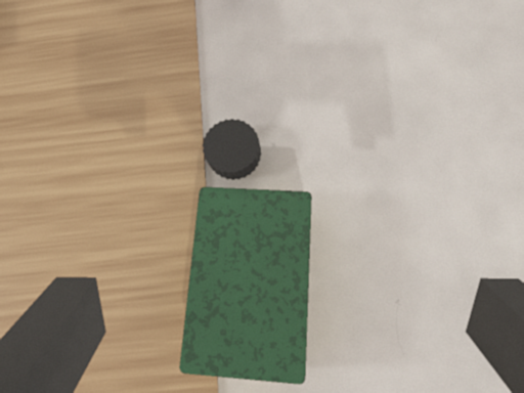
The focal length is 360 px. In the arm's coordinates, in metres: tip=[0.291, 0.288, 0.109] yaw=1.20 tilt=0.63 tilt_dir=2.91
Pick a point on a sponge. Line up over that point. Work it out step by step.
Sponge: pixel (249, 285)
Going straight down, the gripper lands at: (289, 297)
Error right in the image ≈ -0.018 m
Error up in the image ≈ 0.006 m
Image right, in the arm's axes = (cos(yaw), sin(yaw)) = (cos(1.20), sin(1.20)) = (0.362, 0.932)
Image up, in the arm's axes = (-sin(yaw), cos(yaw)) = (-0.932, 0.362)
Move = error right × image right + error up × image up = -0.018 × (0.362, 0.932) + 0.006 × (-0.932, 0.362) = (-0.012, -0.015) m
New position = tip + move = (0.291, 0.288) + (-0.012, -0.015) = (0.279, 0.273) m
Distance to move = √((-0.012)² + (-0.015)²) = 0.019 m
Already lined up (within 0.02 m)? 0.019 < 0.02, so yes
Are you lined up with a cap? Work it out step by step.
Cap: pixel (233, 149)
Going straight down, the gripper lands at: (289, 297)
Error right in the image ≈ -0.030 m
Error up in the image ≈ 0.080 m
Image right, in the arm's axes = (cos(yaw), sin(yaw)) = (cos(1.20), sin(1.20)) = (0.362, 0.932)
Image up, in the arm's axes = (-sin(yaw), cos(yaw)) = (-0.932, 0.362)
Move = error right × image right + error up × image up = -0.030 × (0.362, 0.932) + 0.080 × (-0.932, 0.362) = (-0.085, 0.001) m
New position = tip + move = (0.291, 0.288) + (-0.085, 0.001) = (0.206, 0.289) m
Distance to move = √((-0.085)² + 0.001²) = 0.085 m
Lined up (within 0.02 m)? 0.085 ≥ 0.02, so no
